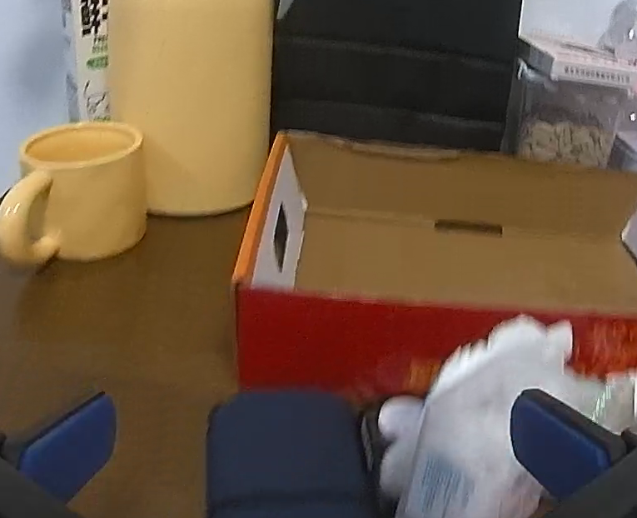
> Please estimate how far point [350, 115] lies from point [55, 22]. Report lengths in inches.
Point [350, 115] and point [55, 22] are 15.8 in apart.
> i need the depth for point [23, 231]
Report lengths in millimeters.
The range from the camera to point [23, 231] is 373 mm.
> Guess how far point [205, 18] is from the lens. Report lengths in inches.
Relative to the camera, point [205, 18] sits at a depth of 17.2 in.
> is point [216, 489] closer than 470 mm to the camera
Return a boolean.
True
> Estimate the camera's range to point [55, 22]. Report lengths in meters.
The estimated depth of point [55, 22] from the camera is 0.690 m.
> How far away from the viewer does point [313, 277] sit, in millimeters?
Point [313, 277] is at a depth of 436 mm.
